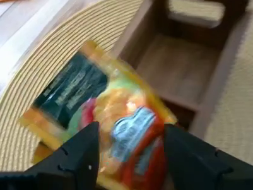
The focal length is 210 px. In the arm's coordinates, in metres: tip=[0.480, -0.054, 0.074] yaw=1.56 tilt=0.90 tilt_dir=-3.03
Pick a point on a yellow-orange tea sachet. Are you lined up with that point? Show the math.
Yellow-orange tea sachet: at (101, 115)
Where the gripper would land if lowered vertically: (134, 132)
Gap right in the picture ≈ -0.018 m
Gap up in the picture ≈ 0.011 m
Picture right, in the arm's axes = (cos(yaw), sin(yaw)) = (cos(1.56), sin(1.56)) = (0.011, 1.000)
Picture up, in the arm's axes = (-sin(yaw), cos(yaw)) = (-1.000, 0.011)
Move = gap right * picture right + gap up * picture up = -0.018 * (0.011, 1.000) + 0.011 * (-1.000, 0.011) = (-0.011, -0.018) m
Goal = tip + move = (0.480, -0.054) + (-0.011, -0.018) = (0.469, -0.072) m
Length of the move = sqrt((-0.011)^2 + (-0.018)^2) = 0.021 m
Lined up (within 0.02 m)? 0.021 >= 0.02, so no
